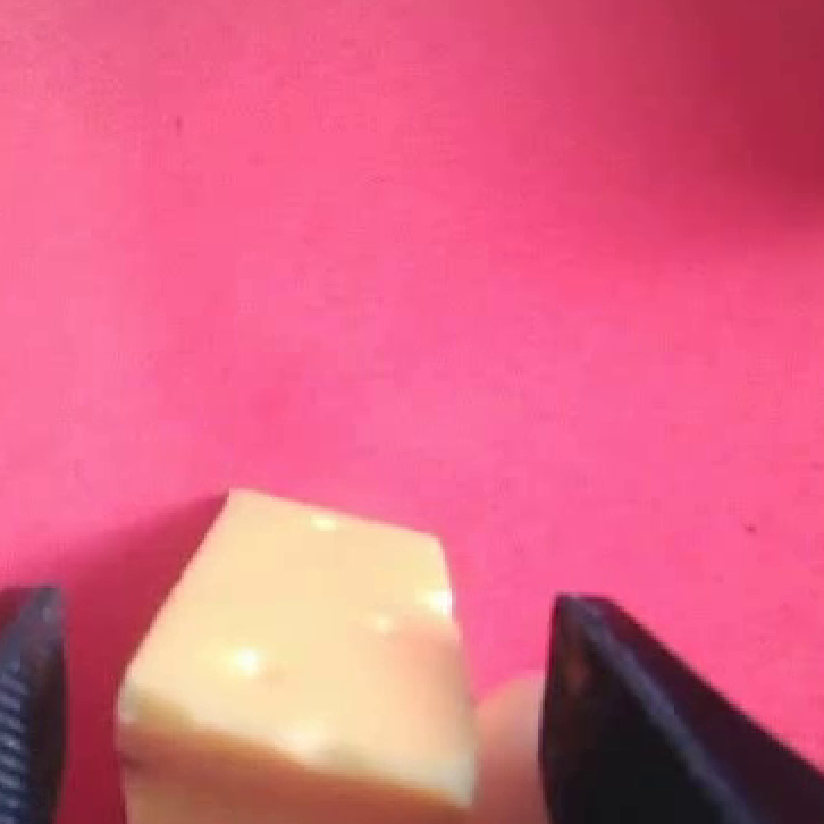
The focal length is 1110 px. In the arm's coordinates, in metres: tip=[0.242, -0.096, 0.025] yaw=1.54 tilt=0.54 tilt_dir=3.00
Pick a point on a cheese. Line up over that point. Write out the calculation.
Cheese: pixel (300, 722)
Going straight down, the gripper lands at: (323, 671)
Error right in the picture: about -0.003 m
Error up in the picture: about -0.004 m
Picture right, in the arm's axes = (cos(yaw), sin(yaw)) = (cos(1.54), sin(1.54)) = (0.031, 1.000)
Picture up, in the arm's axes = (-sin(yaw), cos(yaw)) = (-1.000, 0.031)
Move = error right * picture right + error up * picture up = -0.003 * (0.031, 1.000) + (-0.004) * (-1.000, 0.031) = (0.004, -0.003) m
Target = tip + move = (0.242, -0.096) + (0.004, -0.003) = (0.246, -0.099) m
Distance to move = sqrt(0.004^2 + (-0.003)^2) = 0.005 m
Lined up before the move (within 0.02 m)? 0.005 < 0.02, so yes
